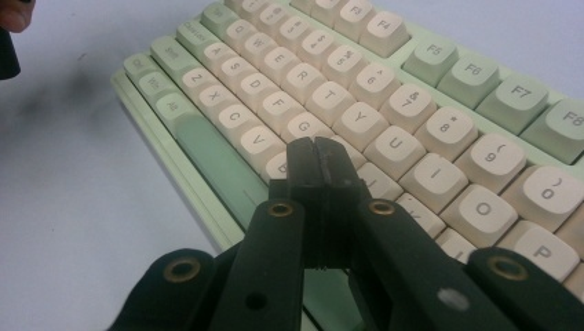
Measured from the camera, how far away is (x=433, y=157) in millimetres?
111

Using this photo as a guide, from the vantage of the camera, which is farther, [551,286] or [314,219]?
[314,219]

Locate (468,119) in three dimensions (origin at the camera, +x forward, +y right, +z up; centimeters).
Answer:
(11.2, 6.7, 1.7)

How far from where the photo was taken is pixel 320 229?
0.080 meters

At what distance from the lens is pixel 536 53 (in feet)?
0.563

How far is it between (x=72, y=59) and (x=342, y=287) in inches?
10.33

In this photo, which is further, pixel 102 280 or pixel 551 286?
pixel 102 280

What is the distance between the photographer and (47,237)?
6.11 inches

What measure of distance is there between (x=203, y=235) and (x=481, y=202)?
11.6 centimetres

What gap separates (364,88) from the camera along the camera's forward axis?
0.431 ft

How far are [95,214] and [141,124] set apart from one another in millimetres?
53

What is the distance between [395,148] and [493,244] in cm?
4.5

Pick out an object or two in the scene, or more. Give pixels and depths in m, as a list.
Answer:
- keyboard (441, 88): 0.130 m

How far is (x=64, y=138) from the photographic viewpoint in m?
0.190

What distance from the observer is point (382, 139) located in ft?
0.390

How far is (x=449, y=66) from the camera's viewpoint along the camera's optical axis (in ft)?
0.423

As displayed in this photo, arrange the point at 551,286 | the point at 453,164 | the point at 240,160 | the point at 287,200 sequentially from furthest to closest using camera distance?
the point at 240,160 > the point at 453,164 > the point at 287,200 > the point at 551,286

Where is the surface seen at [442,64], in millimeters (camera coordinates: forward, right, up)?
(128, 65, 43)
